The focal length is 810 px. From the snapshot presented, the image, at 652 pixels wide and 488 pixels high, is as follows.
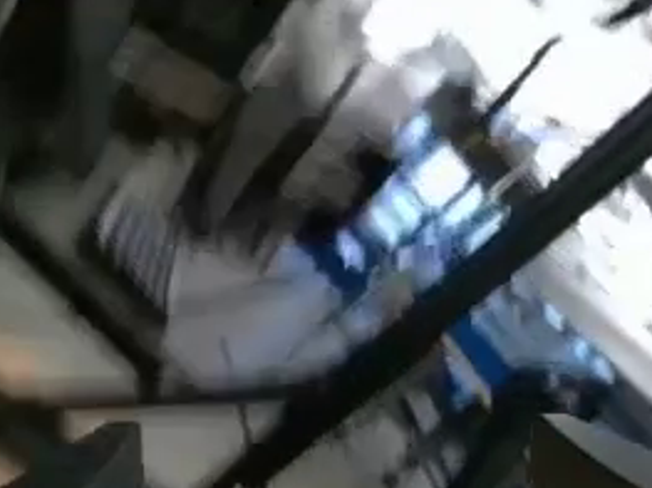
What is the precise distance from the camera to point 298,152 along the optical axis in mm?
287

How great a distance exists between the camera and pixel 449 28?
4.696 m

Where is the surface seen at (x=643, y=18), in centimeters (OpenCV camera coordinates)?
(159.5, -113.4, 429.3)

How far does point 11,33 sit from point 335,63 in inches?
4.40

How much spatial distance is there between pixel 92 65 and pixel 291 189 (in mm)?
88

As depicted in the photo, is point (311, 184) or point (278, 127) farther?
point (311, 184)

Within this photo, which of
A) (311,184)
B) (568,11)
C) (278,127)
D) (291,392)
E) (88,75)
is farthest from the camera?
(568,11)

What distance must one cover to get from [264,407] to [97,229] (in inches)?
15.13

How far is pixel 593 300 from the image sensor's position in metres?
4.986

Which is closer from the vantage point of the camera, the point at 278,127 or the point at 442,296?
the point at 278,127

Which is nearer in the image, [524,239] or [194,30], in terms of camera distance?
[194,30]

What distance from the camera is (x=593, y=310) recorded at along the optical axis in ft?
16.366

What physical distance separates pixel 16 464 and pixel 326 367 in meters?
0.277

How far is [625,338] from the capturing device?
16.133 feet

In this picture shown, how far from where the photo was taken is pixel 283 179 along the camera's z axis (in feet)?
0.951

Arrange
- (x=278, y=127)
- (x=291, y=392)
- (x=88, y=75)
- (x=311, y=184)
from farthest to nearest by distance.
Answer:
(x=291, y=392) > (x=311, y=184) > (x=278, y=127) > (x=88, y=75)

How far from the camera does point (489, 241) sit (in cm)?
70.3

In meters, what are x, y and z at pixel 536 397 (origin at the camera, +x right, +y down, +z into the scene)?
(0.227, 0.168, 0.882)

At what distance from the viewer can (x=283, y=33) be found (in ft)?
0.956

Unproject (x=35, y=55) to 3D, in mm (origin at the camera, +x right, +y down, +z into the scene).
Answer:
(-93, -60, 253)

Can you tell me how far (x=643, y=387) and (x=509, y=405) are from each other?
14.299ft

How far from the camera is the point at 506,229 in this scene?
701 millimetres

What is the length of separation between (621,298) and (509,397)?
434.0 cm
